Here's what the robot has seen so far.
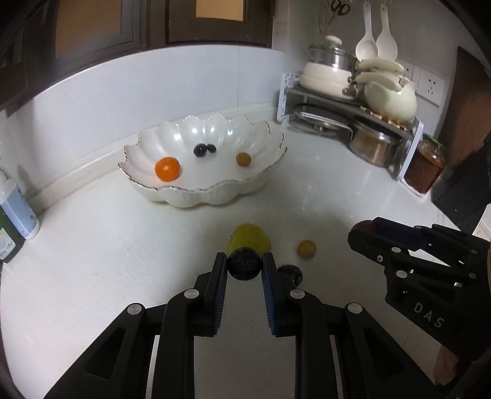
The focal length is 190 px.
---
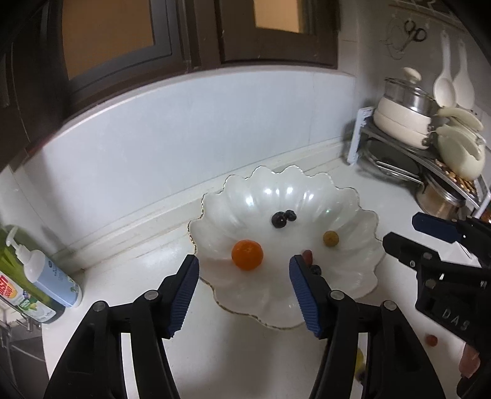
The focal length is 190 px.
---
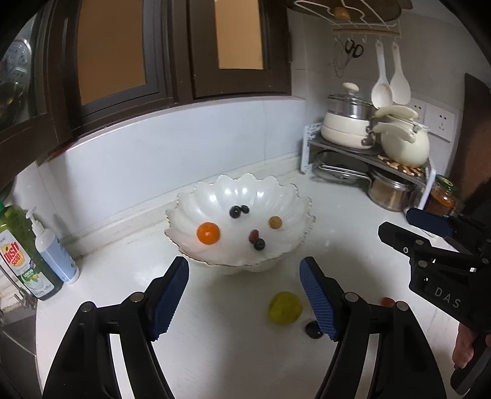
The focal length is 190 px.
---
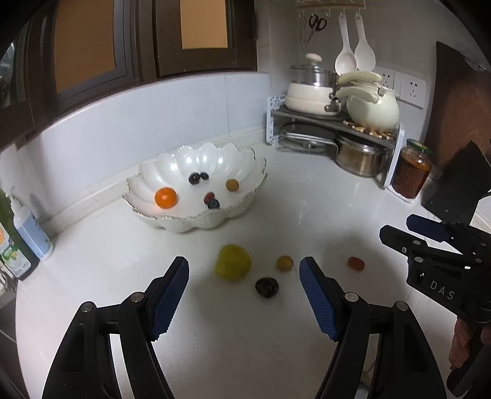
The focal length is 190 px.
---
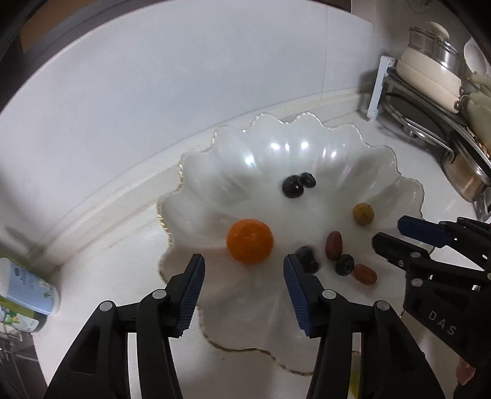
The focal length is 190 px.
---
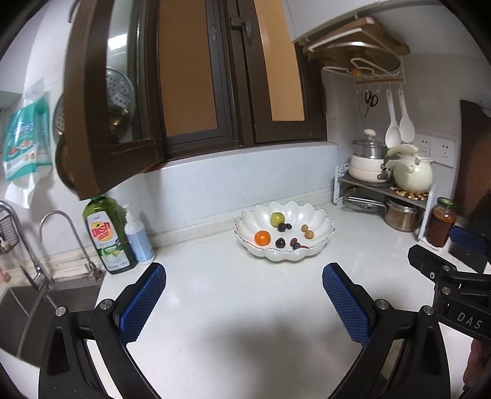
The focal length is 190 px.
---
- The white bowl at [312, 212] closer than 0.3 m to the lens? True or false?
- False
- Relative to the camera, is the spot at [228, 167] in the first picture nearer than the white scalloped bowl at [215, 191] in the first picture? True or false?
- False
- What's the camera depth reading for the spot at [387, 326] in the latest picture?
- About 0.047 m
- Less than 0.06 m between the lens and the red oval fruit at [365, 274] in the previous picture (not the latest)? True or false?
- False
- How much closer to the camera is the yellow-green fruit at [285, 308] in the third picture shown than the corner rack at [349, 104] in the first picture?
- 0.180 m
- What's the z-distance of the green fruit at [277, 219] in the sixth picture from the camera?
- About 0.590 m
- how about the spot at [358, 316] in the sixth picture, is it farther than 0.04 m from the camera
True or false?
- True
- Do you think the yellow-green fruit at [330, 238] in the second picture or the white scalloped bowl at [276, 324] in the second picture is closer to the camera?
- The white scalloped bowl
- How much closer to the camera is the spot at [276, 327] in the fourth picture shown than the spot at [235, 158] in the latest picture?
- 0.399 m
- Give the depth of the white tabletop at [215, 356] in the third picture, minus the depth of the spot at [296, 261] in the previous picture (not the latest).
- 0.086 m
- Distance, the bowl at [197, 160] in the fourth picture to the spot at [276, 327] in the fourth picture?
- About 0.395 m
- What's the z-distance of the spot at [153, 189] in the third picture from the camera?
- About 0.408 m
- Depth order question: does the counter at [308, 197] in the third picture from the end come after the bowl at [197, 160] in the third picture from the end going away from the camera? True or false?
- False
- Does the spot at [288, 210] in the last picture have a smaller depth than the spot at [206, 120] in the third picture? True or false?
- False
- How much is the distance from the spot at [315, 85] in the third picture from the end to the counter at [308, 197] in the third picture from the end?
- About 0.313 m
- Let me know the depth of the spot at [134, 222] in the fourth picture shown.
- About 0.335 m
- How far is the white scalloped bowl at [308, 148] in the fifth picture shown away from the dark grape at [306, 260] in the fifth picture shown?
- About 0.150 m
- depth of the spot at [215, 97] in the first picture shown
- About 0.437 m
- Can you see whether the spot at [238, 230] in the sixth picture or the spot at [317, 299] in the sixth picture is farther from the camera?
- The spot at [238, 230] in the sixth picture
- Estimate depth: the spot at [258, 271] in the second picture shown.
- About 0.261 m
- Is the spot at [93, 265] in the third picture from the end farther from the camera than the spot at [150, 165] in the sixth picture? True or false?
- False
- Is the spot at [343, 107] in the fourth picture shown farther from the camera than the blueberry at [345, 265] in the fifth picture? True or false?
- True
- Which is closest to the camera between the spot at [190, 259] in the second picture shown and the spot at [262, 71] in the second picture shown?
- The spot at [190, 259] in the second picture shown
